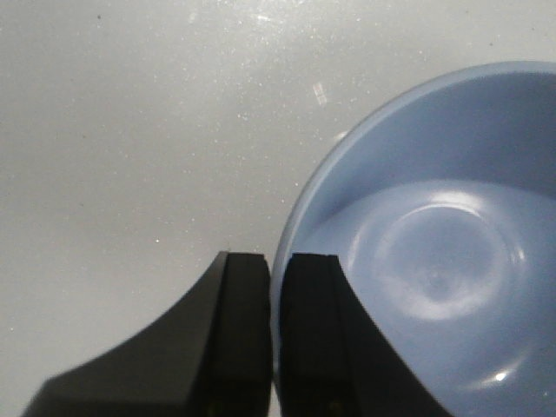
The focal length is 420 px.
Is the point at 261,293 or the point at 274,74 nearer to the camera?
the point at 261,293

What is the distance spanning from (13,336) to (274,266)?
0.123 meters

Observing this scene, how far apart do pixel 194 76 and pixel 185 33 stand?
0.057 feet

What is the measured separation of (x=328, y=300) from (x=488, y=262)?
0.099 m

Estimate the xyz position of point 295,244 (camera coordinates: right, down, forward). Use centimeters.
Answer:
(0.5, 1.7, 12.7)

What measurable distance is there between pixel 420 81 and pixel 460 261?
0.073m

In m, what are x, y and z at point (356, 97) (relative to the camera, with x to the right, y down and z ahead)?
(0.031, -0.036, 0.170)

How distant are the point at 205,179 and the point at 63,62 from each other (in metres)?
0.072

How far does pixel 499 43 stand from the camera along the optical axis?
0.170 metres

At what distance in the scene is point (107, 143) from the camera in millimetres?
170

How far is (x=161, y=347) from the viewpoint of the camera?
0.072 meters

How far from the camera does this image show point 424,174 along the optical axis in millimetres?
157

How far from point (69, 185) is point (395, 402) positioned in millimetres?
148

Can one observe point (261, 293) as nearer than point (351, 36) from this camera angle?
Yes

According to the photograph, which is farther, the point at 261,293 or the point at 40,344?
the point at 40,344

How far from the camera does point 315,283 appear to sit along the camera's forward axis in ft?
0.336

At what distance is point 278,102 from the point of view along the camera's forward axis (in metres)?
0.170

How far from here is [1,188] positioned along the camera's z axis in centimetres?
16.9

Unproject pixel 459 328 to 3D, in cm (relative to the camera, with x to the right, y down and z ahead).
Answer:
(7.0, 5.4, 16.6)

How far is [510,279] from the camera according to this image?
16.5cm

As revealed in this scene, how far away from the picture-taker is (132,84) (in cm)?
17.0
